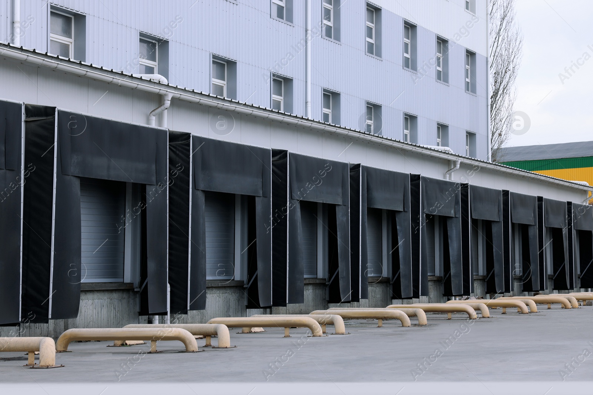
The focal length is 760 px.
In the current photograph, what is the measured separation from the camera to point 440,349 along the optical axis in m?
9.89

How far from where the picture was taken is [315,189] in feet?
54.9

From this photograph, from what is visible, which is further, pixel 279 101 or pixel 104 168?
pixel 279 101

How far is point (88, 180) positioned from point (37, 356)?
3.84 meters

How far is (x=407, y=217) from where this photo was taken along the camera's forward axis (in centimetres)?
2005

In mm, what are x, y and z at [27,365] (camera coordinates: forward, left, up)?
(8453, 3000, -1873)

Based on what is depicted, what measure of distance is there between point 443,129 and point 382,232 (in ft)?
35.5

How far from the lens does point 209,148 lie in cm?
1395

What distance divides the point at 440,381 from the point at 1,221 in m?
6.50

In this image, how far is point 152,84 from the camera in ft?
42.7

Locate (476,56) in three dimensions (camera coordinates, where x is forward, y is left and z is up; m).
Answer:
(32.62, -7.76, 6.06)

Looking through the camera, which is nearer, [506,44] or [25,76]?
[25,76]

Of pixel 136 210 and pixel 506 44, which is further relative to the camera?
pixel 506 44

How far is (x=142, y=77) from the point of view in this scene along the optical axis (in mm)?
13211

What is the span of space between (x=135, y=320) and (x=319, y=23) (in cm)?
1316

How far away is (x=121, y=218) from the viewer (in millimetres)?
12961

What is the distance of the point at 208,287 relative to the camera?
47.4 feet

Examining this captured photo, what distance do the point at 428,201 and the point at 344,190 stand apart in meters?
4.12

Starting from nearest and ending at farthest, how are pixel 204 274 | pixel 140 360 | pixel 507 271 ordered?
pixel 140 360 → pixel 204 274 → pixel 507 271

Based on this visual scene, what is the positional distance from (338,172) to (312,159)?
3.80 ft

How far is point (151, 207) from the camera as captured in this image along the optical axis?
12766 mm

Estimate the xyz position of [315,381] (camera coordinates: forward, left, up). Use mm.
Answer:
(6965, -179, -1693)

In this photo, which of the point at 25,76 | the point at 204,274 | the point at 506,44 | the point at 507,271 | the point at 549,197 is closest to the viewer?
the point at 25,76
